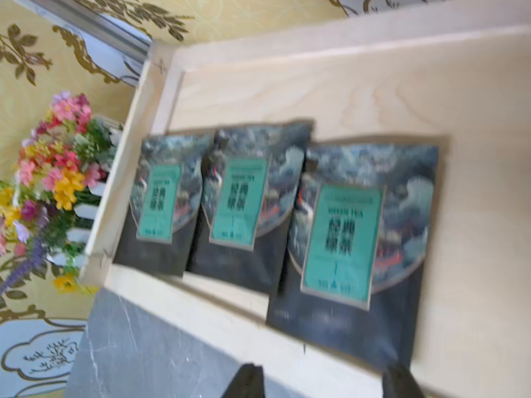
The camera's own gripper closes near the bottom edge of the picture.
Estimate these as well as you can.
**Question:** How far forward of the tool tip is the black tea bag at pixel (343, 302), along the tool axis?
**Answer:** Around 2.4 inches forward.

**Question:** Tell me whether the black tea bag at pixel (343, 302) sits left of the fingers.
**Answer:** no

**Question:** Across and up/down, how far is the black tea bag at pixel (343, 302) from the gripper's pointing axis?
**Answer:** You'd move 0.4 inches right and 1.3 inches down.

